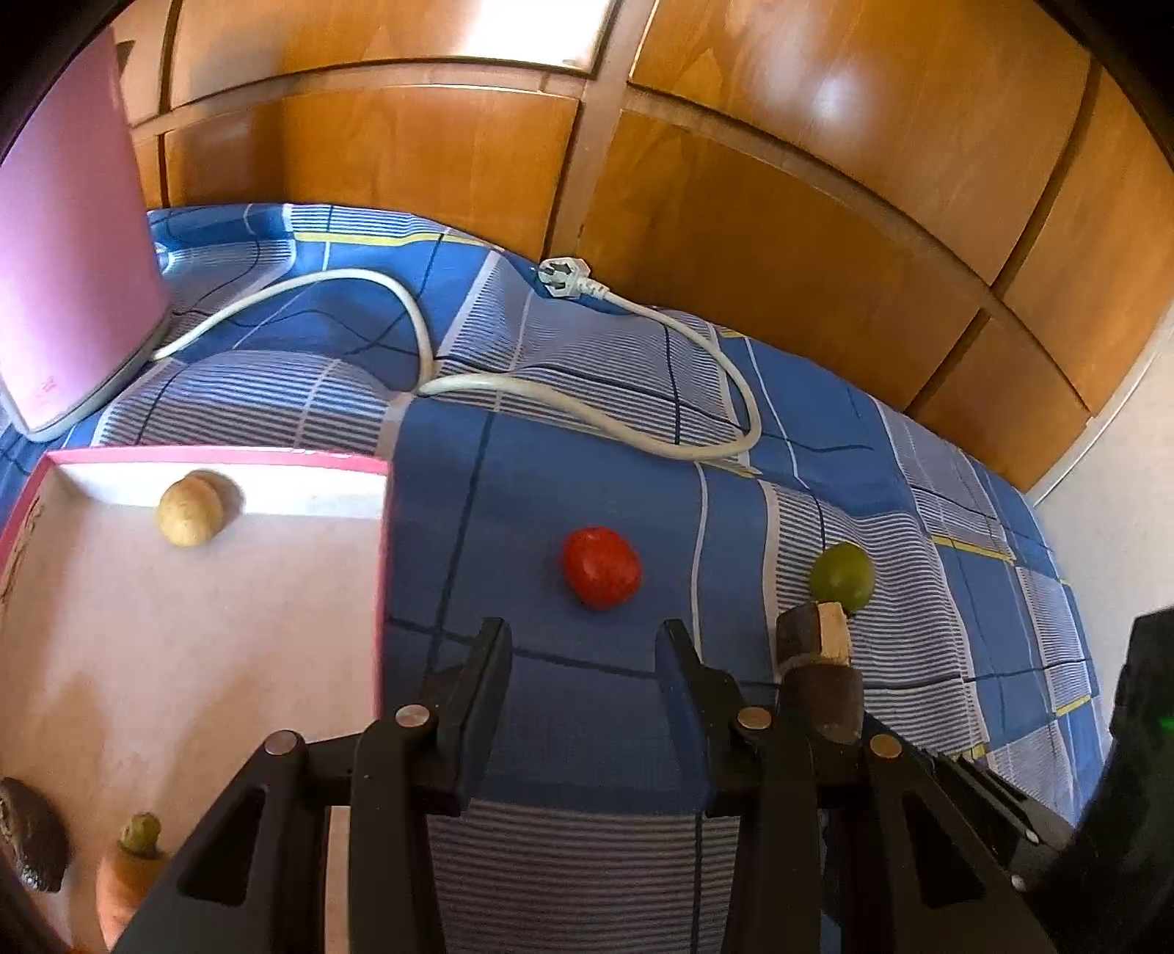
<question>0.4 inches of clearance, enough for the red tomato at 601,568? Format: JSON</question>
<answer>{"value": false}</answer>
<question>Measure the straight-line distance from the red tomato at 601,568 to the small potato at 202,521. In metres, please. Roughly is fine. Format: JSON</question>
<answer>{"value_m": 0.15}</answer>
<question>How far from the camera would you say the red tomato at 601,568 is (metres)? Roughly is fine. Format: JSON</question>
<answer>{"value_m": 0.15}</answer>
